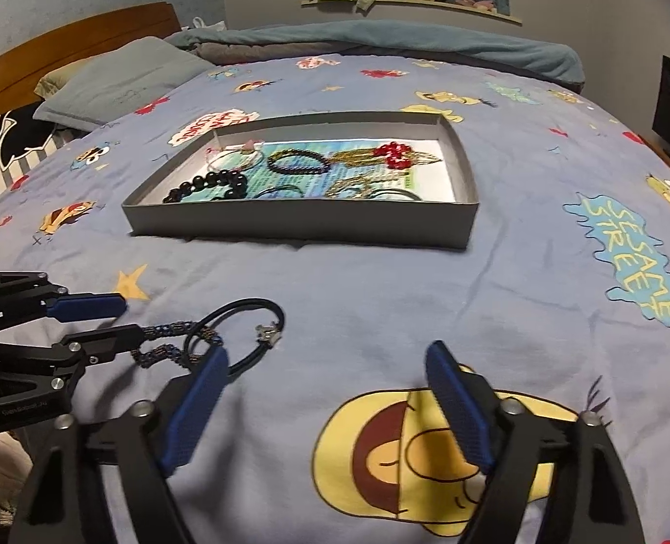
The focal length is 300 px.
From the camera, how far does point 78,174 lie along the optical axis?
0.40 m

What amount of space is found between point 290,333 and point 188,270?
0.10m

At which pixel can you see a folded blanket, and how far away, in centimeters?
(377, 42), 89.8 centimeters

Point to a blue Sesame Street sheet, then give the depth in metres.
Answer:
(548, 292), 0.153 metres

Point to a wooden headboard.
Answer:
(59, 47)

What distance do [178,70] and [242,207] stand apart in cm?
113.1

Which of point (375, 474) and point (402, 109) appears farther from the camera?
point (402, 109)

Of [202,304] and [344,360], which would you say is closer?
[344,360]

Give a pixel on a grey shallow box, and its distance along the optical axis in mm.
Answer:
[309,223], 196 mm

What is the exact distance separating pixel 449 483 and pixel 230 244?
20.2cm

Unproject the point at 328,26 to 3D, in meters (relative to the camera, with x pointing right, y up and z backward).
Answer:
(-0.016, 0.982, -0.908)

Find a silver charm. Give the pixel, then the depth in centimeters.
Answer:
(269, 335), 15.1 centimeters

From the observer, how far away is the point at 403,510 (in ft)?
0.32

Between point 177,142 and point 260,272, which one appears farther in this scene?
point 177,142

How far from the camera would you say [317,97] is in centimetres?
50.5

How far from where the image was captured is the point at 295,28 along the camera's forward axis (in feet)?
3.08

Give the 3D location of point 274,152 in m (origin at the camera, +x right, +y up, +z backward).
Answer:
(-0.068, 0.137, -0.323)

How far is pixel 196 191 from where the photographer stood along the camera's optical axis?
285 mm

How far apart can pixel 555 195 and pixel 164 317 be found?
349mm

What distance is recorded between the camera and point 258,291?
0.580ft

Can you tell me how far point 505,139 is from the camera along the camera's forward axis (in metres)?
0.32

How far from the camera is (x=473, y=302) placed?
154 mm

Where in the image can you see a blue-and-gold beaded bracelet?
(167, 341)
